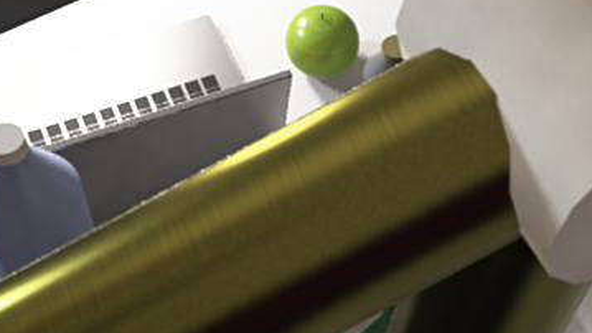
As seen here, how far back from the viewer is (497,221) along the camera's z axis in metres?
0.455

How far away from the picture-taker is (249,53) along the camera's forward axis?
4.599 feet

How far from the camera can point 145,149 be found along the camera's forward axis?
3.794 feet

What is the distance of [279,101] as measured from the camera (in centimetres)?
117.2

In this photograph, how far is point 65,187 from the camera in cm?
100.4

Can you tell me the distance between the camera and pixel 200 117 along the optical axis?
113.8 cm

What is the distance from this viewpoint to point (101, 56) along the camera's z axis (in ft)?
4.546

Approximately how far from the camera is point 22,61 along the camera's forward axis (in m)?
1.398

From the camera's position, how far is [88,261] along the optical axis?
1.560ft
